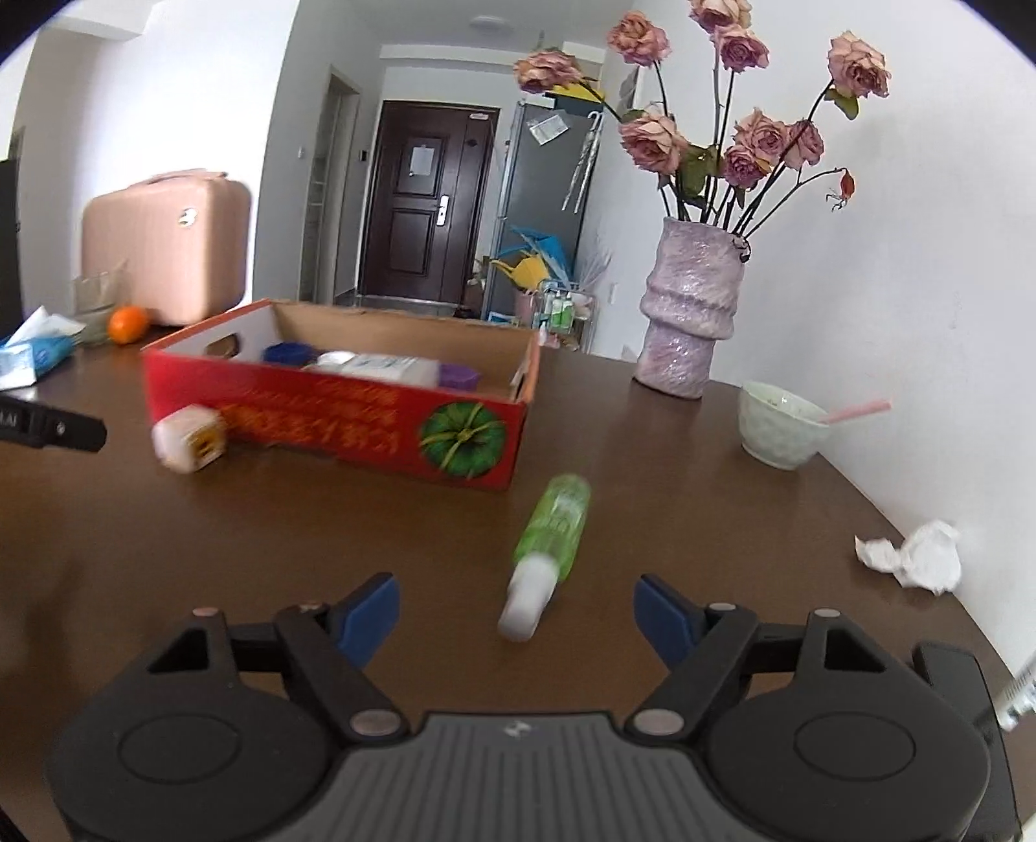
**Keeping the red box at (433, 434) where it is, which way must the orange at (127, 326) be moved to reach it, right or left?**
right

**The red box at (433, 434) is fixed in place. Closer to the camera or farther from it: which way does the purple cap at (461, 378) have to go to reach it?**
closer

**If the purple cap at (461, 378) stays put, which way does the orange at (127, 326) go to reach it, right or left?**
right

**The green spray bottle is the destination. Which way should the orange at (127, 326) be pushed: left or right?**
right

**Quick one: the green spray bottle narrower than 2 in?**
yes

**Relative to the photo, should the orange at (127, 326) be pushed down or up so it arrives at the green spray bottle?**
down

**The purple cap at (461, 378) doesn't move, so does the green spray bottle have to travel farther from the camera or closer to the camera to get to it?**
farther

